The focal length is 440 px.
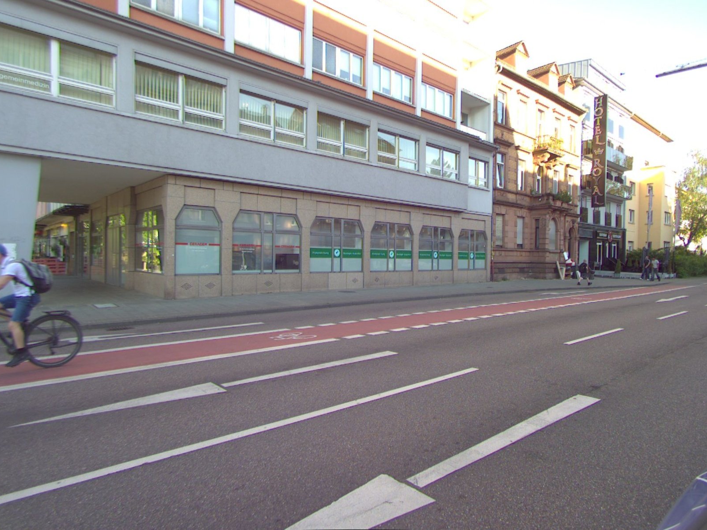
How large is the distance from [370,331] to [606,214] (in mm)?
37705

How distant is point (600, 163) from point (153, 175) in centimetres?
3291

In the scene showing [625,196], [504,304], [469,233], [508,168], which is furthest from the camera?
[625,196]

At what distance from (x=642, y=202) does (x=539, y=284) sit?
95.4 feet

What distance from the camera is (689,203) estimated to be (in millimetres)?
46706

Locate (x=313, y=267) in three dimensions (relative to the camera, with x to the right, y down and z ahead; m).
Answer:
(-1.68, 0.10, 18.28)

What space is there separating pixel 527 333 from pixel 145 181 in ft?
45.7

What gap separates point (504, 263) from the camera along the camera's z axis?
27.9 metres

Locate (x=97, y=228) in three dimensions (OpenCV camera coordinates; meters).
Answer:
(-13.08, -1.82, 22.53)

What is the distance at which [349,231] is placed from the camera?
20130 millimetres

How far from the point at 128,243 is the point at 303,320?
9992 mm

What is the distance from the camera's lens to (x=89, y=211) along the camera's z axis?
23587 mm

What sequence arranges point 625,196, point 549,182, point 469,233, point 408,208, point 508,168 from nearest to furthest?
point 408,208, point 469,233, point 508,168, point 549,182, point 625,196

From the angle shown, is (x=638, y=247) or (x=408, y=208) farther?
(x=638, y=247)

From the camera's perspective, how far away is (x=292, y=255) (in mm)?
17628

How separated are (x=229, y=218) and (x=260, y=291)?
9.41 ft

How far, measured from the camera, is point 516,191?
2886 centimetres

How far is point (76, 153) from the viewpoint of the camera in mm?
12329

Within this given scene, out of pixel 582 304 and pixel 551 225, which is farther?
pixel 551 225

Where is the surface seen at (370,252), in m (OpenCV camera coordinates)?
(0.77, -0.56, 20.16)

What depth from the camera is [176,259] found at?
14.7 m

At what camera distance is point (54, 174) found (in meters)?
14.8

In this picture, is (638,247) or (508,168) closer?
(508,168)
